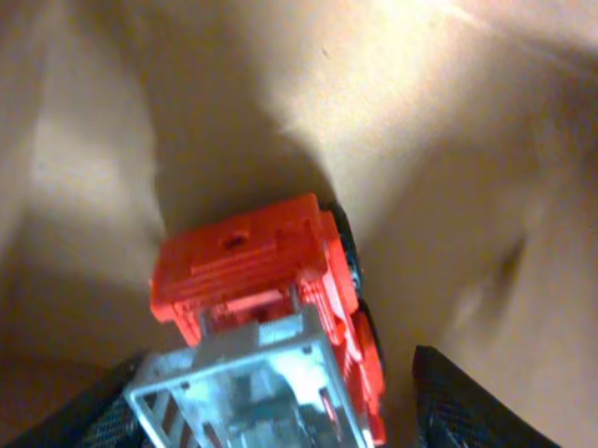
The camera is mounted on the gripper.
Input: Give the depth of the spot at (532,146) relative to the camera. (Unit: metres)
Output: 0.147 metres
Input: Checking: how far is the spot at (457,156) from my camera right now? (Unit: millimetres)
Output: 146 millimetres
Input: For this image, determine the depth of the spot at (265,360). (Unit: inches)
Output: 3.5 inches
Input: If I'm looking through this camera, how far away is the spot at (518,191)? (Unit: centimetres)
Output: 15.6 centimetres
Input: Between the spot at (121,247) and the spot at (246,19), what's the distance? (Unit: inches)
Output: 3.6 inches
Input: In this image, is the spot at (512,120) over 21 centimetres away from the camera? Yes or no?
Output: no
